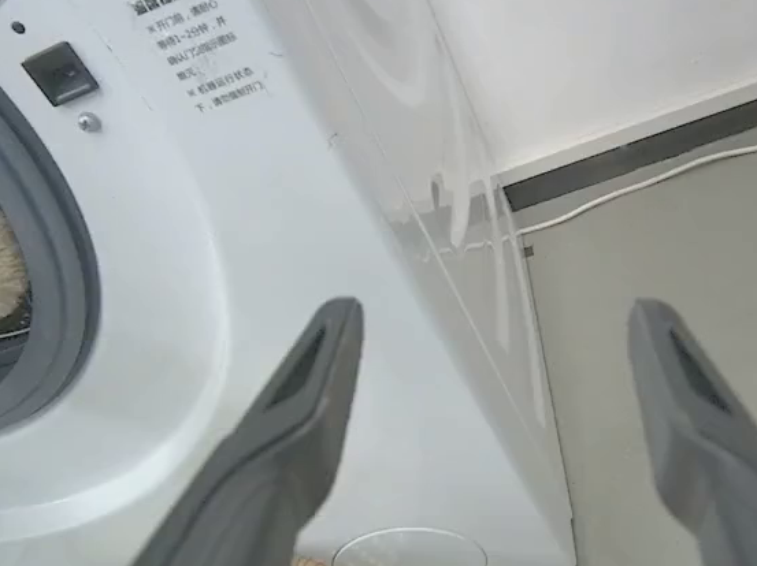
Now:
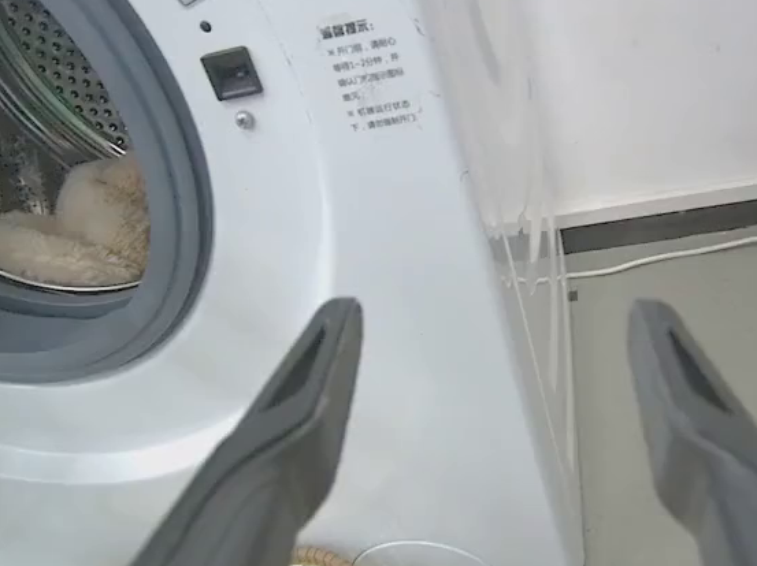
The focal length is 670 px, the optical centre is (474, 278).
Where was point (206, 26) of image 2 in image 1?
[18, 27]
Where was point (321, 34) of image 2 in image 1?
[134, 11]
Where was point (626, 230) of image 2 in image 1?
[569, 176]
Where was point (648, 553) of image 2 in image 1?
[635, 495]
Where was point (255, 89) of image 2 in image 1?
[89, 87]
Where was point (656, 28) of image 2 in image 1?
out of view
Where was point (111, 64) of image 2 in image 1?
out of view
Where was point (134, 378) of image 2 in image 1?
[58, 418]
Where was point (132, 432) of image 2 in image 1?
[72, 475]
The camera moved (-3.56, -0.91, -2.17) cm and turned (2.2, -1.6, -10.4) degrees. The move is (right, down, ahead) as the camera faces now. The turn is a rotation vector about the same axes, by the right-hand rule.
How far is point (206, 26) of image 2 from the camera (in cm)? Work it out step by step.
Match in image 1: (18, 27)
Lens distortion: small
Without the rotation = (18, 27) rotated by (-2.2, 1.6, 10.4) degrees = (100, -14)
Disparity in x = 100 − 206 = -106 px
Pixels from centre = 100 − 474 = -374 px
Depth = (focal length × move right − pixels from centre × move ahead) ÷ disparity = (670 × (-3.56) − (-374) × (-2.17)) ÷ (-106) = (-2385.2 − 811.58) ÷ (-106) = -3196.78 ÷ (-106) = 30.2 cm
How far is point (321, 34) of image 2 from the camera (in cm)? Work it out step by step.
Match in image 1: (134, 11)
Lens distortion: small
Without the rotation = (134, 11) rotated by (-2.2, 1.6, 10.4) degrees = (212, -10)
Disparity in x = 212 − 321 = -109 px
Pixels from centre = 212 − 474 = -262 px
Depth = (focal length × move right − pixels from centre × move ahead) ÷ disparity = (670 × (-3.56) − (-262) × (-2.17)) ÷ (-109) = (-2385.2 − 568.54) ÷ (-109) = -2953.74 ÷ (-109) = 27.1 cm
